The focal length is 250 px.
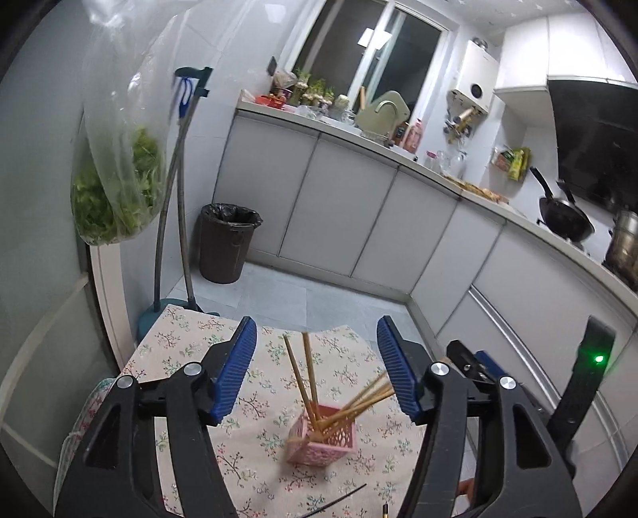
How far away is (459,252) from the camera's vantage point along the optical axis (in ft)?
3.52

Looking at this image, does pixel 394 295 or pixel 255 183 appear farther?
pixel 394 295

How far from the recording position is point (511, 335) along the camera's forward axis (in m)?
0.65

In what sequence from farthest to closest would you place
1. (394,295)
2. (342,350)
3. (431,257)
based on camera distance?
(394,295) → (431,257) → (342,350)

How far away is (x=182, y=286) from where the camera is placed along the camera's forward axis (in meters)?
0.93

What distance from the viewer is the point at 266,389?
1.293 ft

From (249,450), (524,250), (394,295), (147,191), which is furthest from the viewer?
(394,295)

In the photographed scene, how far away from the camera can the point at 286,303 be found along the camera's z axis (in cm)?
109.7

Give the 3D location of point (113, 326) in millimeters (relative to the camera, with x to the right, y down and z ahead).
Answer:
(-359, 116, 305)

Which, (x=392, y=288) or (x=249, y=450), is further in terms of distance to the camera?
(x=392, y=288)

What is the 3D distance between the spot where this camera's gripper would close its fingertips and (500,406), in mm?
99

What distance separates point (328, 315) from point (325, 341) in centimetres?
58.2

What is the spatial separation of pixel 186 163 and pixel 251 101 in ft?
1.70

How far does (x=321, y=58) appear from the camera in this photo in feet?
4.40

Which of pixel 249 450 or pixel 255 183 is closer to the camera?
pixel 249 450

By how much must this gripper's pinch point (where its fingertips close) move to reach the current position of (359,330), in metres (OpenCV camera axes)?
(0.185, 0.290, 0.972)

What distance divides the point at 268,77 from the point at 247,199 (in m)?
0.79

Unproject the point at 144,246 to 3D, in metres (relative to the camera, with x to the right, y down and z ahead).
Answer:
(-0.500, -0.041, 0.571)

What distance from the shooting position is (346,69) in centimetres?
137.8

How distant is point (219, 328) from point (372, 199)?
92.3 centimetres

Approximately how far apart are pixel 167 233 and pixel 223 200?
1.443 ft

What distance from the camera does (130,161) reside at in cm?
13.8

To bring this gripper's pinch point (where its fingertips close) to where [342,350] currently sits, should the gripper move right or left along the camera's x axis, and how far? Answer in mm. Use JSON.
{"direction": "right", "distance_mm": 54}

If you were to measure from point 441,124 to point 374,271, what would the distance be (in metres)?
1.22

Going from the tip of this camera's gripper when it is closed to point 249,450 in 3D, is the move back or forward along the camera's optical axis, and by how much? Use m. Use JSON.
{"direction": "forward", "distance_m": 0.153}

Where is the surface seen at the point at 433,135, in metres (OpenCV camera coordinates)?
(0.832, -0.909, 1.484)

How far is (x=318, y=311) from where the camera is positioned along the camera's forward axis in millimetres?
1129
